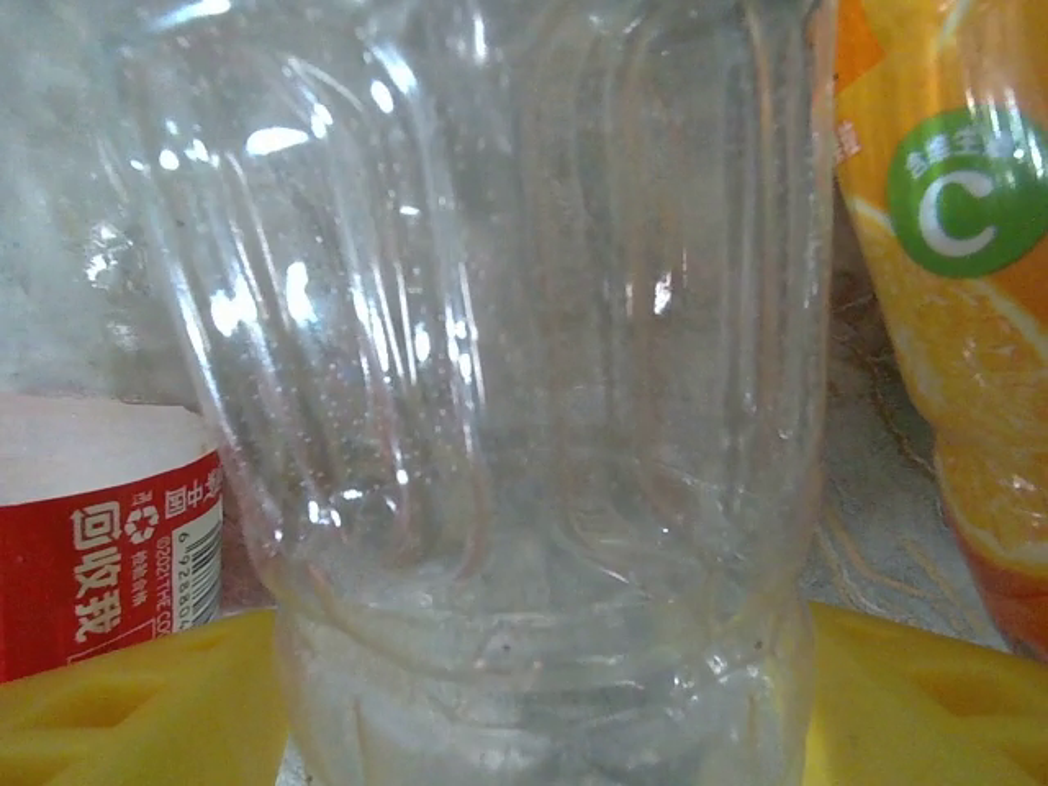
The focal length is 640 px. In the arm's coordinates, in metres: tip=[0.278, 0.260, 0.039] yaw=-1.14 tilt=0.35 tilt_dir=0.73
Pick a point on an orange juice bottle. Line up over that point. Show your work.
Orange juice bottle: at (940, 77)
Spot straight below the gripper: (546, 571)
Error right in the picture ≈ 0.038 m
Error up in the picture ≈ 0.065 m
Picture right, in the arm's axes = (cos(yaw), sin(yaw)) = (cos(-1.14), sin(-1.14)) = (0.418, -0.909)
Picture up, in the arm's axes = (-sin(yaw), cos(yaw)) = (0.909, 0.418)
Move = error right × picture right + error up × picture up = 0.038 × (0.418, -0.909) + 0.065 × (0.909, 0.418) = (0.075, -0.007) m
Goal = tip + move = (0.278, 0.260) + (0.075, -0.007) = (0.353, 0.253) m
Distance to move = √(0.075² + (-0.007)²) = 0.075 m
Lined up already (within 0.02 m)? 0.075 ≥ 0.02, so no
